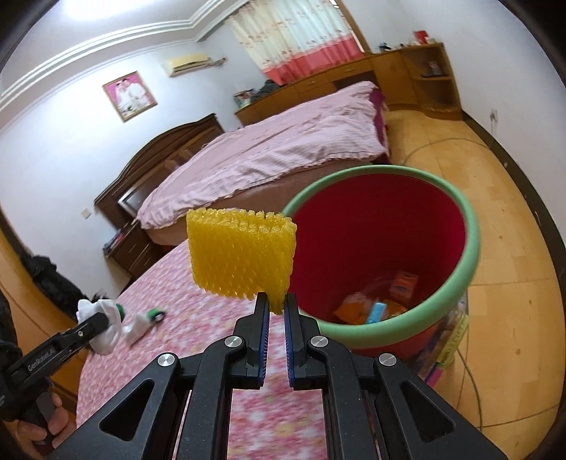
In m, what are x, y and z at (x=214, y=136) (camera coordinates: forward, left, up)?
(2.705, 0.885, 1.468)

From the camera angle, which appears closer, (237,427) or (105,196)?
(237,427)

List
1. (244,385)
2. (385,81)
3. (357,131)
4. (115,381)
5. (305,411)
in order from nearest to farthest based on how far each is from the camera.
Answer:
(244,385)
(305,411)
(115,381)
(357,131)
(385,81)

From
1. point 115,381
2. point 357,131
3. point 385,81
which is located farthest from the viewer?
point 385,81

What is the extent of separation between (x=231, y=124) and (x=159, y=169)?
5.135 ft

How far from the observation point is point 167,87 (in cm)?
213.5

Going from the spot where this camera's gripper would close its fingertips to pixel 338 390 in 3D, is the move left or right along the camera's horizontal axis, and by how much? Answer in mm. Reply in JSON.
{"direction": "right", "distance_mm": 16}

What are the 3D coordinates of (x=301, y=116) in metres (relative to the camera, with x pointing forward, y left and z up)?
(1.319, -0.158, 0.864)

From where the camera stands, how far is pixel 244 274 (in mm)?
116

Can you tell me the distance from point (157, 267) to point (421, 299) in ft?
1.897

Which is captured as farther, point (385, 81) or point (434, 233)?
point (385, 81)

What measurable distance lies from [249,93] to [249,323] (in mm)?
3876

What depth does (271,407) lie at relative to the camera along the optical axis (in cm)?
13.8

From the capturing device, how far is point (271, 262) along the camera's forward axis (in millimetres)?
107

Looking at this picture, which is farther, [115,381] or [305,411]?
[115,381]

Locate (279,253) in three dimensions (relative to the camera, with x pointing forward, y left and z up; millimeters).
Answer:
(104, -1, -5)

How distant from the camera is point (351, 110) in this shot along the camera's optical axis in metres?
0.865

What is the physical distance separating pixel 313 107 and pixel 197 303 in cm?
163.1

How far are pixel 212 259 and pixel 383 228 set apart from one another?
292 millimetres

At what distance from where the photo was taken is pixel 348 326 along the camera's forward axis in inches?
6.04

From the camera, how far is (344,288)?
39.2 cm

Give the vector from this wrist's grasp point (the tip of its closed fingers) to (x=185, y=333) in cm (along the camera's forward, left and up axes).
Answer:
(12.7, 12.4, -8.6)

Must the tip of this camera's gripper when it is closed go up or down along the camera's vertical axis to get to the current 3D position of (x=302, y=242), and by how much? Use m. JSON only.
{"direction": "up", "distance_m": 0.036}

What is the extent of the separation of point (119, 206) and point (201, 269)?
2.321 m

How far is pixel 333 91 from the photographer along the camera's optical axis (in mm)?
2319

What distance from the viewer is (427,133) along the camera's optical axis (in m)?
1.397

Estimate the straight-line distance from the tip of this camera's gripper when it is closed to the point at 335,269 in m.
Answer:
0.255
